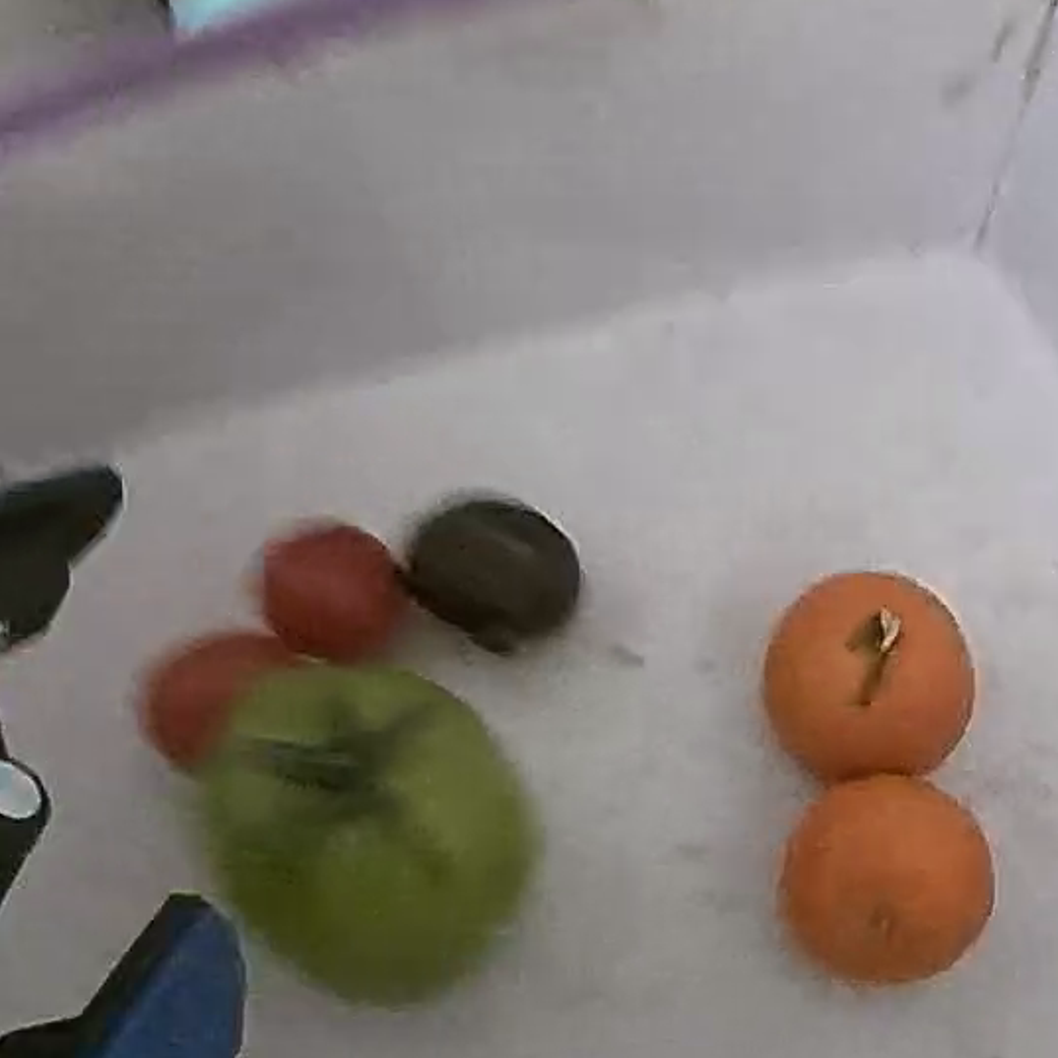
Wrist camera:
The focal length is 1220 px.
Prompt: If this photo were printed on thin paper and viewed from the back against a light, which side would the red fruit located at (x=330, y=584) be on, right or left?
Response: right

Prompt: Reading the objects left to right like words in a sentence, does the red fruit located at (x=330, y=584) come after or before the orange fruit located at (x=887, y=867)?
Response: before

Prompt: Which direction, left or right as seen by the camera, moves the orange fruit located at (x=887, y=867) horizontally farther from the big green fruit located at (x=361, y=806)?
Response: right

